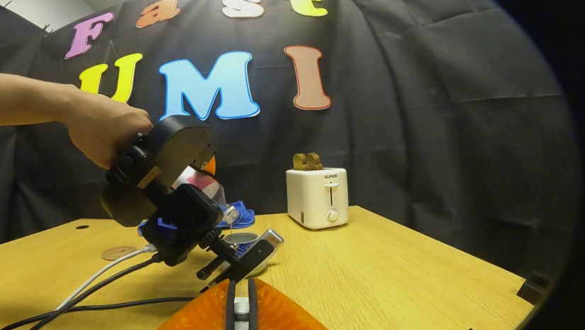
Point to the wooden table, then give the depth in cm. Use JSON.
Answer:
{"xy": [387, 284], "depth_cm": 25.9}

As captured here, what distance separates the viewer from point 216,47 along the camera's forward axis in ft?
2.417

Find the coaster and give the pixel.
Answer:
(118, 252)

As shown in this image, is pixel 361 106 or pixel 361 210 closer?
pixel 361 210

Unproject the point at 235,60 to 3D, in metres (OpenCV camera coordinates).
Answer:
(-0.187, -0.446, 0.744)

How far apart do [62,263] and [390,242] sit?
708 mm

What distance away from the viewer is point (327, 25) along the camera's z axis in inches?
33.58

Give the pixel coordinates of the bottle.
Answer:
(204, 183)

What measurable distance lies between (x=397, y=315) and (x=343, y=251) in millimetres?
220

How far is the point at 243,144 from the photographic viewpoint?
73.7 cm

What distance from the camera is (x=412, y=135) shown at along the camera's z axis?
0.748 m

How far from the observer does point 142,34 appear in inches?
26.91

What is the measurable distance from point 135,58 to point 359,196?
1.066m

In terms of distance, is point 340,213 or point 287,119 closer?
point 340,213

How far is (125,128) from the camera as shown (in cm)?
15.3

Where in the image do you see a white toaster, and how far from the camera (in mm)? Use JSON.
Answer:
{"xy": [317, 198], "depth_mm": 545}

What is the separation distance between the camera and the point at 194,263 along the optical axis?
34.3cm

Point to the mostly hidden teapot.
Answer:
(243, 237)

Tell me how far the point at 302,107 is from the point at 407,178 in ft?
1.562

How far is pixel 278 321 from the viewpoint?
0.271ft

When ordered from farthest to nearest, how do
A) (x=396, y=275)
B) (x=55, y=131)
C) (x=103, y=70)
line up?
(x=103, y=70)
(x=55, y=131)
(x=396, y=275)

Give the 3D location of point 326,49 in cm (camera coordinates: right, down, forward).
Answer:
(17.0, -54.4, 83.7)
